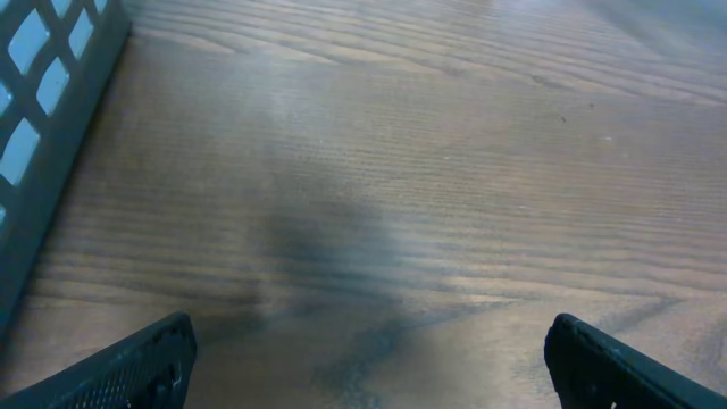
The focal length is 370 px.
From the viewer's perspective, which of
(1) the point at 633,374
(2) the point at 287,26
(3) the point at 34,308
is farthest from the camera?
(2) the point at 287,26

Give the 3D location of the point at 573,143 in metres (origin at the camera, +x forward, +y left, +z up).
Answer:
(0.276, -0.156, 0.046)

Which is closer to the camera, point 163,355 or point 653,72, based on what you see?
point 163,355

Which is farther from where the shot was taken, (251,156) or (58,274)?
(251,156)

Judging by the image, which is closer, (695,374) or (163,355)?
(163,355)

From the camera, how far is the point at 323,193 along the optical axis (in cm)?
21.4

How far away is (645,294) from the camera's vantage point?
0.22 metres

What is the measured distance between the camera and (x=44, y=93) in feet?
0.50

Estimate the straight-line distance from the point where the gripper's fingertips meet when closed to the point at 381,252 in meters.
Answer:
0.11

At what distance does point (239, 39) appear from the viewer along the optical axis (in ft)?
0.87

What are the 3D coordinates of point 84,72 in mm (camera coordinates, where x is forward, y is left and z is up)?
(181, 140, 66)

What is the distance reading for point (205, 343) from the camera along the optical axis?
16.5 cm

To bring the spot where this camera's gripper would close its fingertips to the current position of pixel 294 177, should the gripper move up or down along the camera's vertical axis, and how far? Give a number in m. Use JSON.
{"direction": "up", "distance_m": 0.050}

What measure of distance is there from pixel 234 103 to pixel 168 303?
0.13m

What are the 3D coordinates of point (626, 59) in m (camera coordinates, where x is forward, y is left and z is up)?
(0.348, -0.248, 0.139)

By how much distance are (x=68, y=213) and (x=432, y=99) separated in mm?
231

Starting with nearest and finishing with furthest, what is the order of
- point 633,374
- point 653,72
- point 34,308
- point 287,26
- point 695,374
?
point 633,374
point 34,308
point 695,374
point 287,26
point 653,72

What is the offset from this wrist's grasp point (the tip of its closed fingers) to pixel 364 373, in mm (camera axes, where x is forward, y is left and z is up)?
(76, 0, -45)

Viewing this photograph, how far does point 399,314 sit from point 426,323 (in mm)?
15

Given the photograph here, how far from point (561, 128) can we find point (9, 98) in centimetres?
31.7

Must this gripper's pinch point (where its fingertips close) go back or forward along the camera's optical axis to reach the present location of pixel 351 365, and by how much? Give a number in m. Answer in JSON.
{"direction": "forward", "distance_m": 0.077}

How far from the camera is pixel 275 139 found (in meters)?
0.23

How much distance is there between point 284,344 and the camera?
17.1 centimetres

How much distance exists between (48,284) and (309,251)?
0.12 metres

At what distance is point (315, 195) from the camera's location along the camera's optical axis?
0.21m

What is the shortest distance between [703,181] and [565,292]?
6.90 inches

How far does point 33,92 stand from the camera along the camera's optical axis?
144mm
